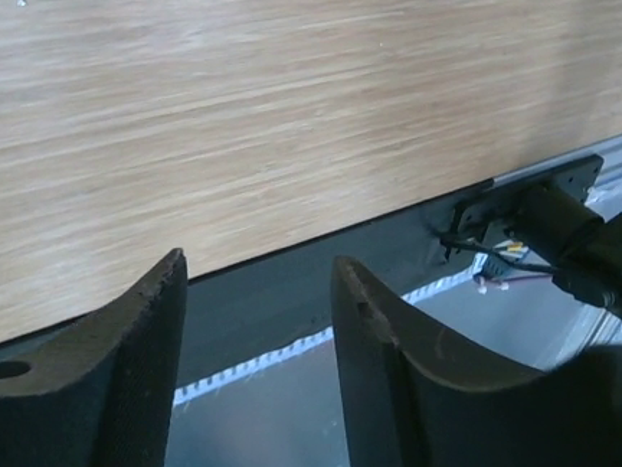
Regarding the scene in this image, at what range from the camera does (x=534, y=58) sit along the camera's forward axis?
0.441 m

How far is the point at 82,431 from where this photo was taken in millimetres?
65

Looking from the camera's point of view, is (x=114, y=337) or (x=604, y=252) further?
(x=604, y=252)

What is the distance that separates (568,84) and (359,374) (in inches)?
18.06

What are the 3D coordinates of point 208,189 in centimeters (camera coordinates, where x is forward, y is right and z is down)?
(34.2, -6.3, -2.7)

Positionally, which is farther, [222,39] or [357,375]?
[222,39]

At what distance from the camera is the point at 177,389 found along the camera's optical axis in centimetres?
43.9

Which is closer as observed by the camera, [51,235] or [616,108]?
[51,235]

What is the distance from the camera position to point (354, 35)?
332mm

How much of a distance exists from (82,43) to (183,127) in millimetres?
73

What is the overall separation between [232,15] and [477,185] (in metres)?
0.301

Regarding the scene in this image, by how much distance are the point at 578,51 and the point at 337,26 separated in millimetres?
254

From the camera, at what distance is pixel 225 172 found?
342 millimetres

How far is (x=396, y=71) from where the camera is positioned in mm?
368

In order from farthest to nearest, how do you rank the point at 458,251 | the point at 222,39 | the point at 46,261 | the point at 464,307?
the point at 464,307
the point at 458,251
the point at 46,261
the point at 222,39

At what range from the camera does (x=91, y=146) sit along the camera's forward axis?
11.11 inches

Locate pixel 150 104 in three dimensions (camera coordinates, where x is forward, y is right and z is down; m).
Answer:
(0.286, -0.084, -0.067)

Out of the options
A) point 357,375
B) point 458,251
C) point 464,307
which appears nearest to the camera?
point 357,375

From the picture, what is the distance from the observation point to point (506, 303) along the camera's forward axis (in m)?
0.684

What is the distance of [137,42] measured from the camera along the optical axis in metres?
0.263

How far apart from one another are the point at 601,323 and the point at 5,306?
897 mm

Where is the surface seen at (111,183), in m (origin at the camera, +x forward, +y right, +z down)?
(0.303, -0.110, -0.027)
